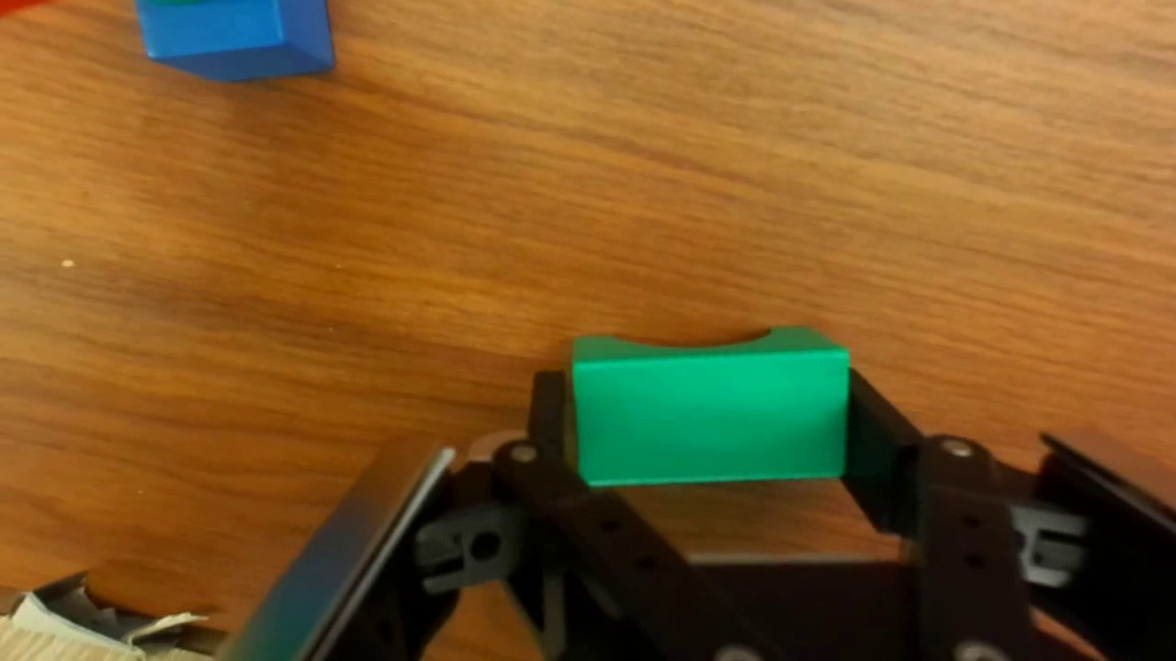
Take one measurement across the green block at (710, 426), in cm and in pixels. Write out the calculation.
True size ~ 3.1 cm
Edges: (708, 346), (713, 482)
Size in the image = sqrt((713 - 708)**2 + (482 - 346)**2) = 136 px
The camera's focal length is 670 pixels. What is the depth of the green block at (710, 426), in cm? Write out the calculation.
Distance from the camera = focal length * true size / size in the image = 670 * 3.1 / 136 = 15.3 cm
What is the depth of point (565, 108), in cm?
16.5
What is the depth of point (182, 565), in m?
0.188
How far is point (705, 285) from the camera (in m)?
0.172
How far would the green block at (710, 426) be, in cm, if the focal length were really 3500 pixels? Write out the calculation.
Distance from the camera = focal length * true size / size in the image = 3500 * 3.1 / 136 = 79.8 cm
